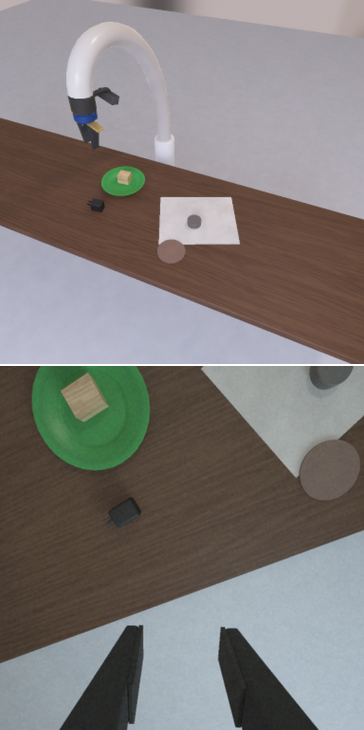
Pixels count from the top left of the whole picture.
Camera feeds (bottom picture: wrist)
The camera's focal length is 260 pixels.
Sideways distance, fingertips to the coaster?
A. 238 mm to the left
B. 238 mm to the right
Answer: B
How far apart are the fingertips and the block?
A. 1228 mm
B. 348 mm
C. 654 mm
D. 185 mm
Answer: B
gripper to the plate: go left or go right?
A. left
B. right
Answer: A
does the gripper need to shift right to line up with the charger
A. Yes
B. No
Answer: B
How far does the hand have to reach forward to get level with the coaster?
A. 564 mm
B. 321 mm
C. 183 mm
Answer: B
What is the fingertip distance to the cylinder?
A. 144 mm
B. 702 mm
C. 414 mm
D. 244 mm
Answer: C
